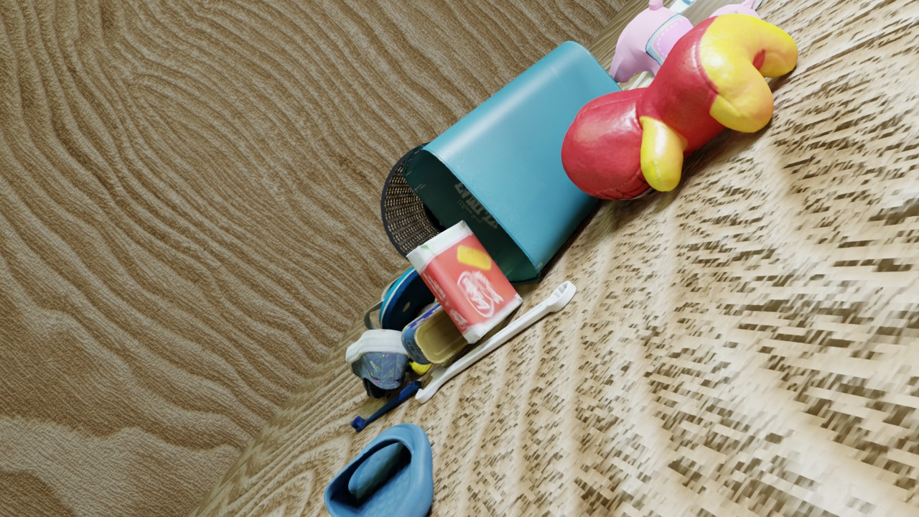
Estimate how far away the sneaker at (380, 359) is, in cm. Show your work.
Opposite edges: (376, 328), (376, 398)
True size parallel to the image plane ≈ 9.7 cm
Apparent size = 398 - 328 = 70 px
Focal length ≈ 660 px
Depth = focal length × true size / apparent size = 660 × 9.7 / 70 = 91.5 cm
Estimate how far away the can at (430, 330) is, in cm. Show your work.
Opposite edges: (409, 356), (453, 322)
True size parallel to the image plane ≈ 6.4 cm
Apparent size = √((453 - 409)² + (356 - 322)²) = 56 px
Depth = focal length × true size / apparent size = 660 × 6.4 / 56 = 75.4 cm
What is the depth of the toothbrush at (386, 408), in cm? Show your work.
Opposite edges: (352, 427), (421, 382)
True size parallel to the image plane ≈ 11.0 cm
Apparent size = √((421 - 352)² + (427 - 382)²) = 82 px
Depth = focal length × true size / apparent size = 660 × 11.0 / 82 = 88.5 cm
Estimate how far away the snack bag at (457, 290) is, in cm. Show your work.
Opposite edges: (433, 237), (497, 325)
True size parallel to the image plane ≈ 11.4 cm
Apparent size = √((497 - 433)² + (325 - 237)²) = 109 px
Depth = focal length × true size / apparent size = 660 × 11.4 / 109 = 69.0 cm
